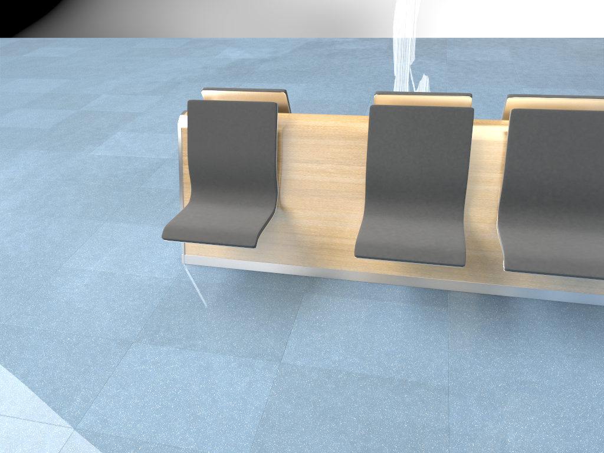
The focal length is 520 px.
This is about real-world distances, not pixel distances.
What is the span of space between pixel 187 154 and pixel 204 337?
1017 millimetres

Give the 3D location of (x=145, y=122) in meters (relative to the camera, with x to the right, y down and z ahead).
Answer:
(-1.49, -1.00, 5.01)

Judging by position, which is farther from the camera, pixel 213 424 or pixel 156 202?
pixel 156 202

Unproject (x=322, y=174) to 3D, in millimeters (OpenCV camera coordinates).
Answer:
(110, -271, 2748)

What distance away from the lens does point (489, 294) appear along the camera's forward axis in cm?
268

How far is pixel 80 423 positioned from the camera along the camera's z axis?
2.16m

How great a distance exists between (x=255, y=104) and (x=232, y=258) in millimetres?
871

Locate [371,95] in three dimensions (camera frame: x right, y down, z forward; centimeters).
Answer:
(71, -133, 532)

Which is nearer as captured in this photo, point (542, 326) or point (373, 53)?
point (542, 326)

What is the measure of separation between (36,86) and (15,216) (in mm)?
3251

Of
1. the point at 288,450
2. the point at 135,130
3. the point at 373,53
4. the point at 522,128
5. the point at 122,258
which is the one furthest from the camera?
the point at 373,53

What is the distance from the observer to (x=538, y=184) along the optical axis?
2.45m

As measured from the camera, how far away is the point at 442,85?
214 inches

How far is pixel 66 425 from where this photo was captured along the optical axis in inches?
84.6

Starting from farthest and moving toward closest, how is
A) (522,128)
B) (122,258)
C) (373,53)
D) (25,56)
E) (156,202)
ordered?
(25,56), (373,53), (156,202), (122,258), (522,128)

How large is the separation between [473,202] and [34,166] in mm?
3521

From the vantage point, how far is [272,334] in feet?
8.30

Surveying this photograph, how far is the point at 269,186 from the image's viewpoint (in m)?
2.78

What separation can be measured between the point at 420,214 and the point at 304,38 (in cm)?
554

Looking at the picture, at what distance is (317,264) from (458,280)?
0.75 metres

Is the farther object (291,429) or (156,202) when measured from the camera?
(156,202)

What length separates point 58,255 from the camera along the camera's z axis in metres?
3.19

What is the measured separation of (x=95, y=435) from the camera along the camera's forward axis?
210 cm
